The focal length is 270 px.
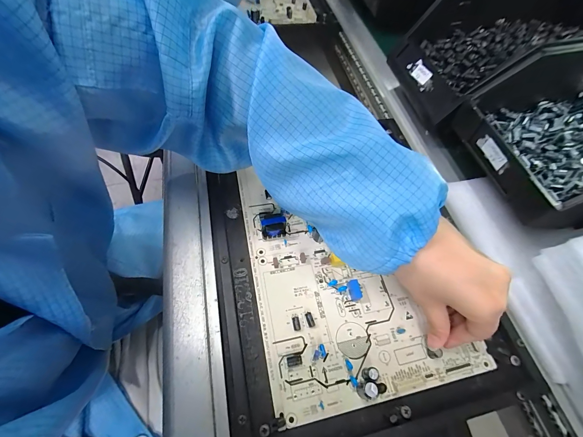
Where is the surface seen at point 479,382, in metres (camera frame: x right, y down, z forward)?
(0.161, 0.141, 0.235)

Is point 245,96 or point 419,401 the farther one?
point 419,401

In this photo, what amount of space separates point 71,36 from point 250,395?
0.900ft

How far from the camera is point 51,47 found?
147 millimetres

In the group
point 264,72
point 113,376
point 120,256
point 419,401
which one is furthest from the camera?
point 120,256

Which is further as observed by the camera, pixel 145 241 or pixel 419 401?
pixel 145 241

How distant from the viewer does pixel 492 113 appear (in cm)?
29.7

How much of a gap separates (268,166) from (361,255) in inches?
3.77

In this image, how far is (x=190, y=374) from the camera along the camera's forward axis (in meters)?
0.216

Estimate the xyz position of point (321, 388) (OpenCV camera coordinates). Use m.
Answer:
(0.025, 0.140, 0.227)

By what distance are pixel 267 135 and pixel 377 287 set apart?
181mm

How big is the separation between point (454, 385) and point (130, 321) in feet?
1.215

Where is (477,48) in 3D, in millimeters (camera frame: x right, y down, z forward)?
(242, -222, 358)

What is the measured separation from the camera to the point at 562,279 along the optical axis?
213 millimetres

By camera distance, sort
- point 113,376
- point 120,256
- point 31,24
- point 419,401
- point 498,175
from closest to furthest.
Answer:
point 31,24, point 419,401, point 498,175, point 113,376, point 120,256

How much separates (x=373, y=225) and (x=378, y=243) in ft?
0.043

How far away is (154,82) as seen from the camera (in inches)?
7.77

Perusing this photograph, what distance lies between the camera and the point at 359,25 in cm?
48.7

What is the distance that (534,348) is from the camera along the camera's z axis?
0.240 meters

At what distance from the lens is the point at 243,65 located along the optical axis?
194 millimetres

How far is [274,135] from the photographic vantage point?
0.200 meters

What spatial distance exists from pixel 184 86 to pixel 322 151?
0.336ft

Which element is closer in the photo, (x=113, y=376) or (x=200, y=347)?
(x=200, y=347)
